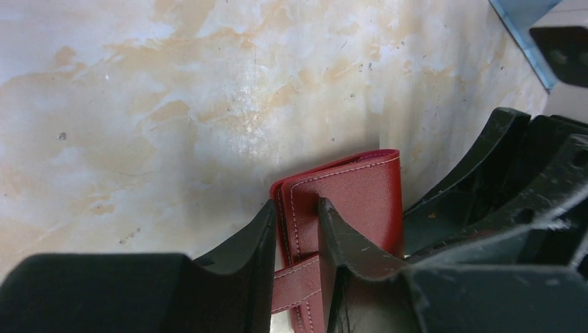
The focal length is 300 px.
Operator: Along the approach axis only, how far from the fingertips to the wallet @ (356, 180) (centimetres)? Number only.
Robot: 1.4
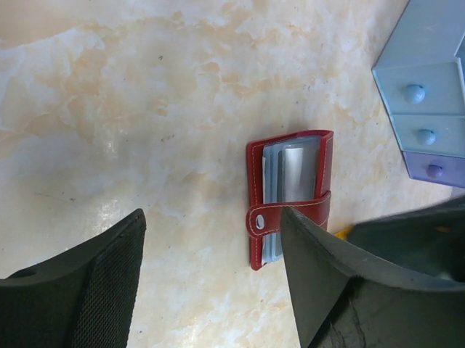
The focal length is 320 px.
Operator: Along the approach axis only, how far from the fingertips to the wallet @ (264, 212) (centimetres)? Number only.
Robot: 3.1
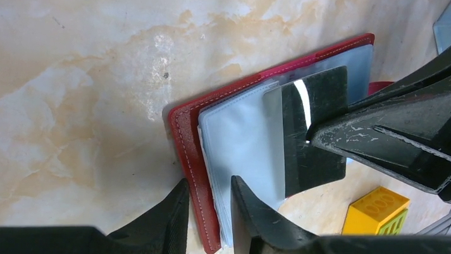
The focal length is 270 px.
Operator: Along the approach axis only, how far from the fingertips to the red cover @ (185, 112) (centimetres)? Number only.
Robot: 1.7
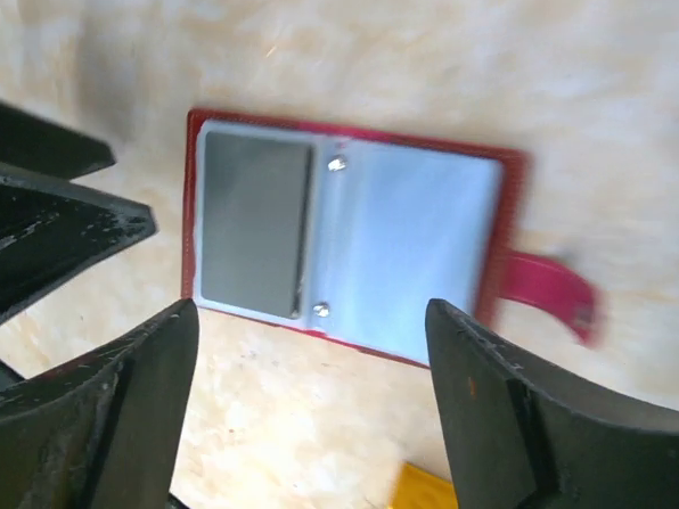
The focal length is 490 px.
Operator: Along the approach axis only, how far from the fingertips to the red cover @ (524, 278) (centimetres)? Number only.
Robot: 3.9
